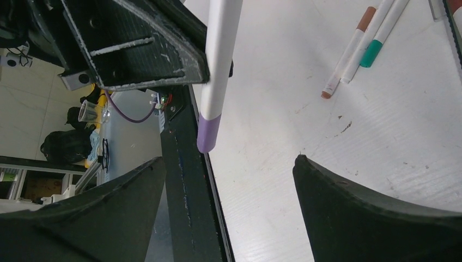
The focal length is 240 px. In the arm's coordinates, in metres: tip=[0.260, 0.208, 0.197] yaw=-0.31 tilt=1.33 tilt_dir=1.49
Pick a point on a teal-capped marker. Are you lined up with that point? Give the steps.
Teal-capped marker: pixel (395, 11)
Going straight down, the gripper lands at: (339, 187)
Error right in the picture ~ 0.098 m
Error up in the picture ~ 0.191 m
Picture right, in the arm's axes = (cos(yaw), sin(yaw)) = (cos(-0.31), sin(-0.31)) = (0.952, -0.305)
Picture up, in the arm's axes = (-sin(yaw), cos(yaw)) = (0.305, 0.952)
Move = error right * picture right + error up * picture up = 0.098 * (0.952, -0.305) + 0.191 * (0.305, 0.952) = (0.152, 0.152) m
New position = tip + move = (0.260, 0.208) + (0.152, 0.152) = (0.412, 0.360) m
Distance to move = sqrt(0.152**2 + 0.152**2) = 0.215 m
Lined up (within 0.02 m)? 0.215 >= 0.02, so no
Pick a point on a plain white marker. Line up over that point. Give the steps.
Plain white marker: pixel (353, 62)
Going straight down, the gripper lands at: (339, 187)
Error right in the picture ~ 0.046 m
Error up in the picture ~ 0.145 m
Picture right, in the arm's axes = (cos(yaw), sin(yaw)) = (cos(-0.31), sin(-0.31)) = (0.952, -0.305)
Picture up, in the arm's axes = (-sin(yaw), cos(yaw)) = (0.305, 0.952)
Move = error right * picture right + error up * picture up = 0.046 * (0.952, -0.305) + 0.145 * (0.305, 0.952) = (0.088, 0.124) m
New position = tip + move = (0.260, 0.208) + (0.088, 0.124) = (0.348, 0.332) m
Distance to move = sqrt(0.088**2 + 0.124**2) = 0.152 m
Lined up before moving (within 0.02 m)? 0.152 >= 0.02, so no
